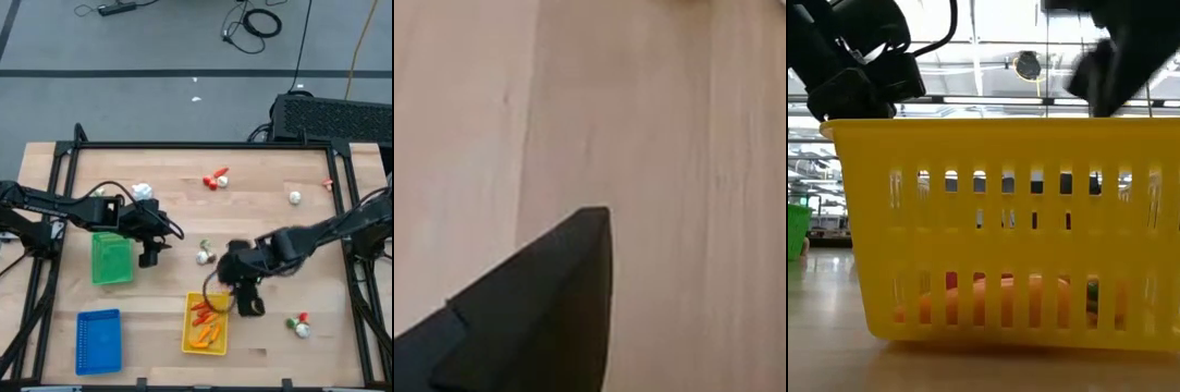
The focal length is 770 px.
In this photo, of the spot at <692, 15> and the spot at <566, 376>, the more distant one is the spot at <692, 15>.
The nearer to the camera, of the spot at <713, 305> and the spot at <568, 362>, is the spot at <568, 362>.
The camera's distance to the spot at <632, 53> comes out to 0.204 metres.
As the crow flies, the spot at <568, 362> to the spot at <713, 305> is 0.110 metres.
The depth of the spot at <409, 17> is 0.213 metres.
Seen from the camera, the spot at <502, 93> lies at a depth of 0.205 metres.
